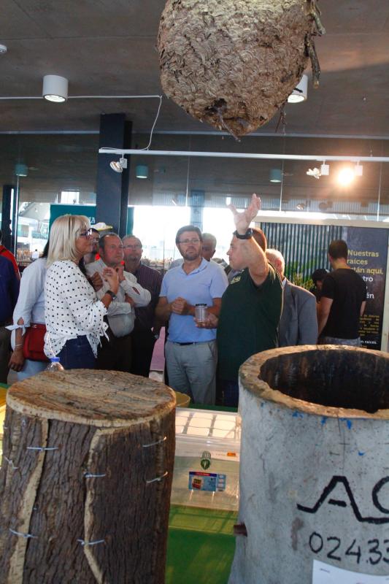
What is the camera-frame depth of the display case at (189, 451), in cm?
170.6
